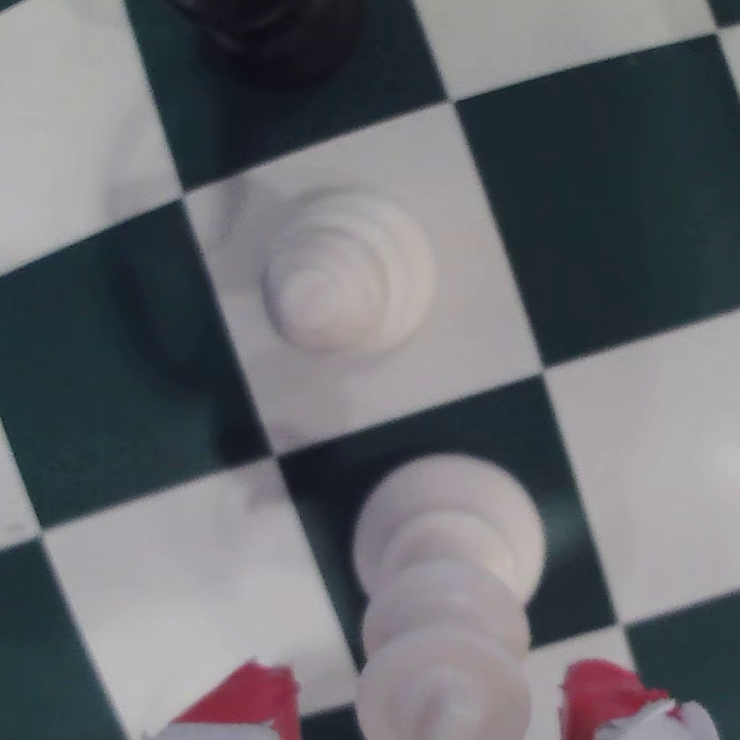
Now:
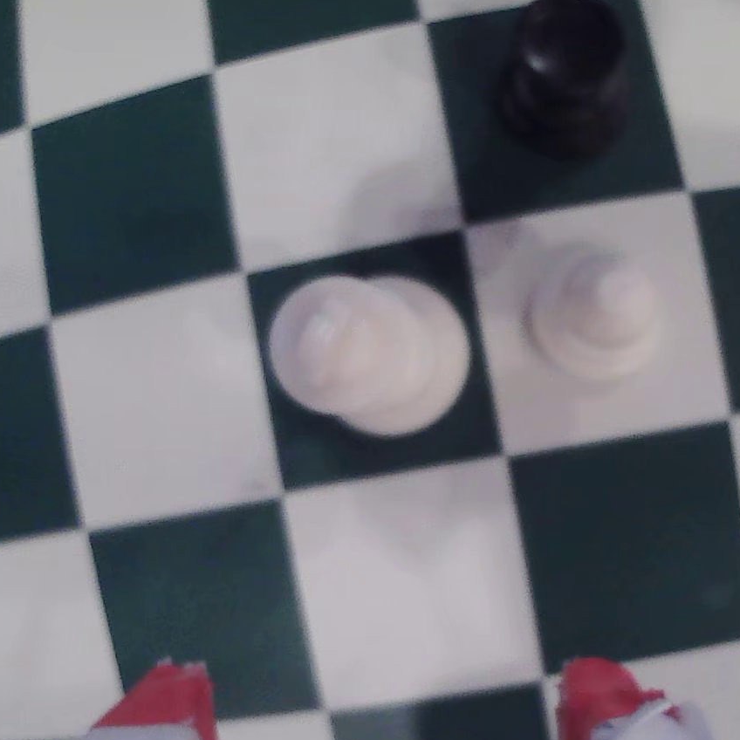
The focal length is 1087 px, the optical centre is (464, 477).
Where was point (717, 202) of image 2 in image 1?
[490, 108]
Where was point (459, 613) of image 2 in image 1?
[259, 643]
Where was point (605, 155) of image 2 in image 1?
[343, 73]
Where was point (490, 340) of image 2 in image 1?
[232, 324]
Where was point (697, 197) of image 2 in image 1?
[464, 106]
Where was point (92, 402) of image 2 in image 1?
out of view
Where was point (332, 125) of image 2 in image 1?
[25, 103]
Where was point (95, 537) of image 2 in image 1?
out of view
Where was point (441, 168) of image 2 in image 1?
[149, 131]
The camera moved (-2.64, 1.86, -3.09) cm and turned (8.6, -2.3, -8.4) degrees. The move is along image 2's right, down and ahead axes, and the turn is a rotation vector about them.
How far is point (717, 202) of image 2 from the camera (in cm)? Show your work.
In image 1: (490, 108)
Lens distortion: too large to triangulate
Depth ~ 16.5 cm
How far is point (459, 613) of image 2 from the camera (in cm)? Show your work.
In image 1: (259, 643)
Lens distortion: small
Corrected for the turn = (259, 643) rotated by (-8.6, 2.3, 8.4) degrees = (263, 783)
Disparity in x = 263 - 459 = -196 px
Pixels from centre = 263 - 464 = -201 px
Depth = (focal length * move right - pixels from centre * move ahead) / disparity = (1087 * (-2.64) - (-201) * (-3.09)) / (-196) = (-2869.68 - 621.09) / (-196) = -3490.77 / (-196) = 17.8 cm
